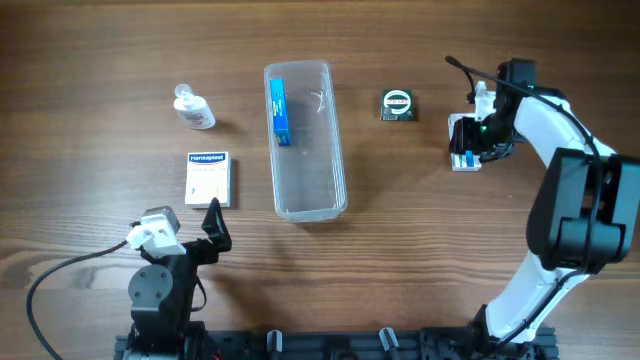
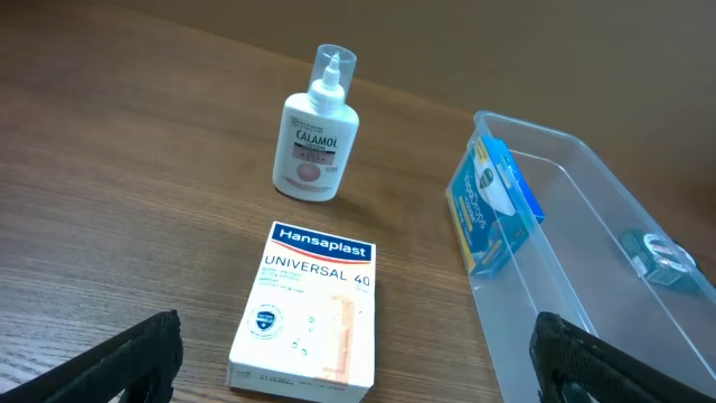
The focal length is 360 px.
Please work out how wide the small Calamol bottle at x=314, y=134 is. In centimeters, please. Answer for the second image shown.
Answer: 6.2
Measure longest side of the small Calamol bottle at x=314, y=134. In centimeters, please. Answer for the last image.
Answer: 13.9
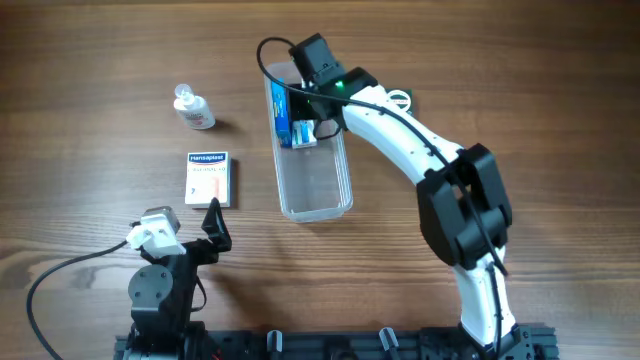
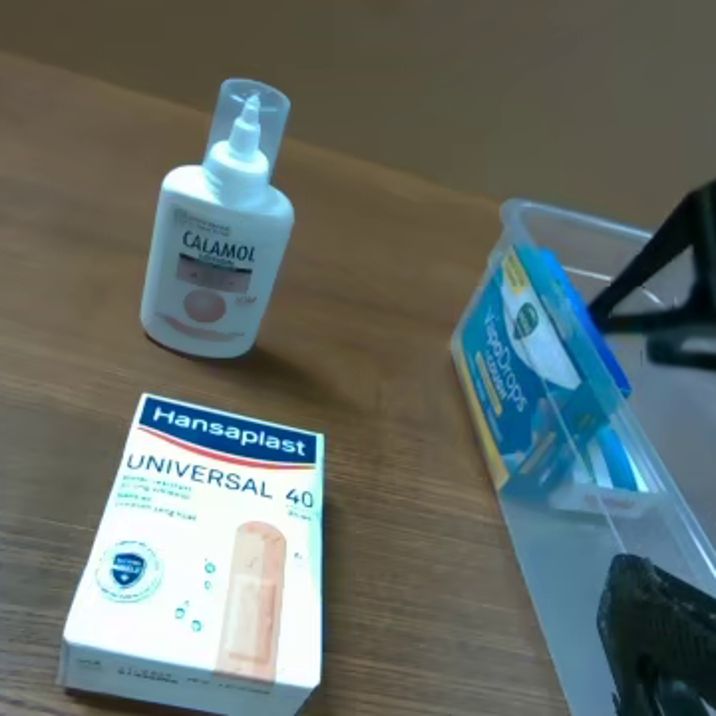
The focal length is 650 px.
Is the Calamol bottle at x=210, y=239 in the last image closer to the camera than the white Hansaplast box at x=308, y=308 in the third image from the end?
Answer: No.
